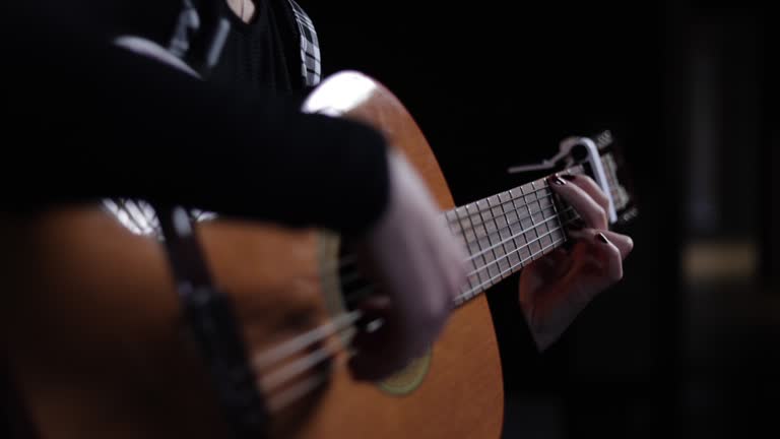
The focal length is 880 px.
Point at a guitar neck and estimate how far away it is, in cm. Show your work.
Location: (508, 232)
Endpoints: (455, 300), (581, 171)
Size in the image = √((581 - 455)² + (300 - 171)²) = 180 px
True size ≈ 15.9 cm
Distance = focal length × true size / size in the image = 880 × 15.9 / 180 = 77.7 cm
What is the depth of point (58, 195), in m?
0.52
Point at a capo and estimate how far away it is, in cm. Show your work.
Location: (574, 158)
Endpoints: (510, 167), (608, 182)
Size in the image = √((608 - 510)² + (182 - 167)²) = 99 px
True size ≈ 10.4 cm
Distance = focal length × true size / size in the image = 880 × 10.4 / 99 = 92.4 cm
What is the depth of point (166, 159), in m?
0.52
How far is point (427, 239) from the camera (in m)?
0.57
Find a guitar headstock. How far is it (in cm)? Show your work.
Location: (596, 168)
Endpoints: (559, 147), (637, 203)
Size in the image = √((637 - 559)² + (203 - 147)²) = 96 px
True size ≈ 10.3 cm
Distance = focal length × true size / size in the image = 880 × 10.3 / 96 = 94.4 cm
